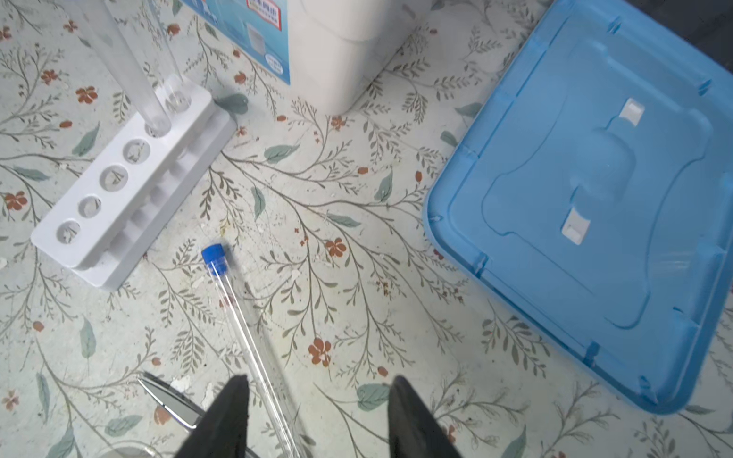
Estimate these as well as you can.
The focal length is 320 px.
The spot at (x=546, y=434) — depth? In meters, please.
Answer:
roughly 0.272 m
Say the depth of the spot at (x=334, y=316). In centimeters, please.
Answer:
roughly 24.9 cm
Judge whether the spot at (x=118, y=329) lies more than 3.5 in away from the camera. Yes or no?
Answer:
yes
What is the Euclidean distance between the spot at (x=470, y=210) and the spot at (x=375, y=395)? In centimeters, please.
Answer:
roughly 16.2 cm
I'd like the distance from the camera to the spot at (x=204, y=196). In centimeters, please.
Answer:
roughly 24.1 cm
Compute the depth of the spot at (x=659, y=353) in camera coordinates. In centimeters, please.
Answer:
roughly 30.1 cm
